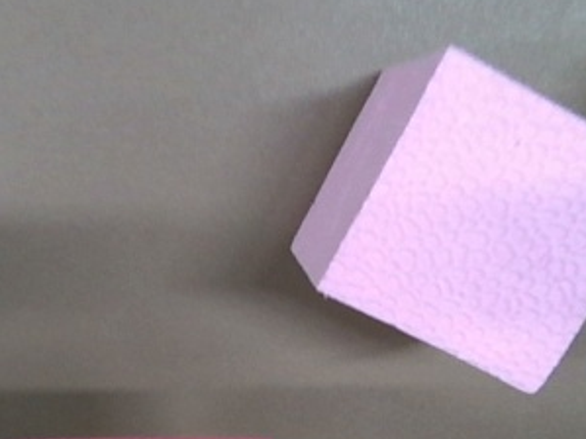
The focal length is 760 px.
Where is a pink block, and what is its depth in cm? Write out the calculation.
Pixel: (479, 214)
Opposite edges: (413, 334), (543, 99)
Apparent span = sqrt((543 - 413)^2 + (334 - 99)^2) = 269 px
True span: about 5.8 cm
Depth = focal length * true span / apparent span = 760 * 5.8 / 269 = 16.4 cm
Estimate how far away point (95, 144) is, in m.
0.228
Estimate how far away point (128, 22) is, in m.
0.219
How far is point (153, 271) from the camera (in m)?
0.238
